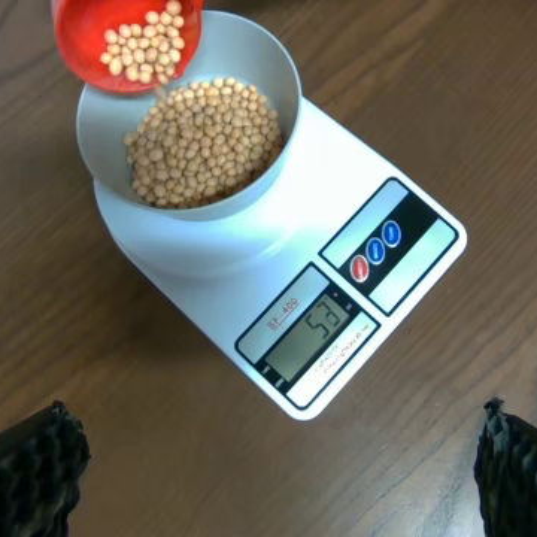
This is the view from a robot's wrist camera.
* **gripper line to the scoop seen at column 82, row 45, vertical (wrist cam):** 6.7 cm up
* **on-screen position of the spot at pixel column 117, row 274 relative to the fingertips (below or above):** above
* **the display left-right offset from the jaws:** 2.0 cm right
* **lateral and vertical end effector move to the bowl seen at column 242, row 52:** 2.4 cm left, then 6.1 cm up
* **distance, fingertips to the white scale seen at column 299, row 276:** 19.3 cm
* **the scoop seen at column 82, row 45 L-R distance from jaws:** 9.0 cm left
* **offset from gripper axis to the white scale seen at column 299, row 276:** 0.9 cm right, then 5.8 cm down
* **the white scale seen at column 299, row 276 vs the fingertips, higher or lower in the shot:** higher
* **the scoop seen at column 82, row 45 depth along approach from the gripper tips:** 16.6 cm
